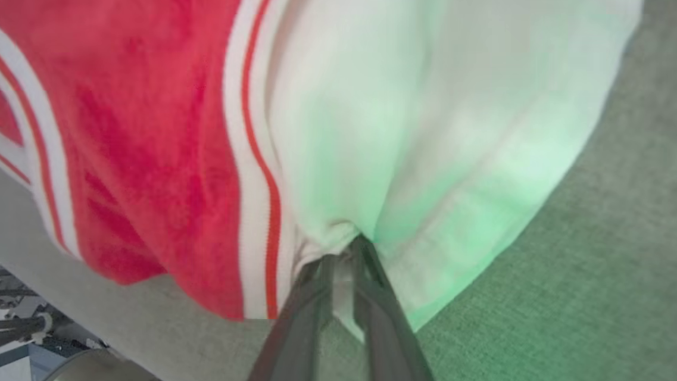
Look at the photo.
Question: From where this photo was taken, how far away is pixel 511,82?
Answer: About 2.7 inches.

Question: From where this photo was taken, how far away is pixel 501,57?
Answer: About 2.7 inches.

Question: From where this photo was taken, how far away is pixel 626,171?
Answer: About 2.8 inches.

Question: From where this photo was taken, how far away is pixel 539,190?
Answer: About 2.8 inches.

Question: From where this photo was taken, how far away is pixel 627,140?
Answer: About 2.8 inches.

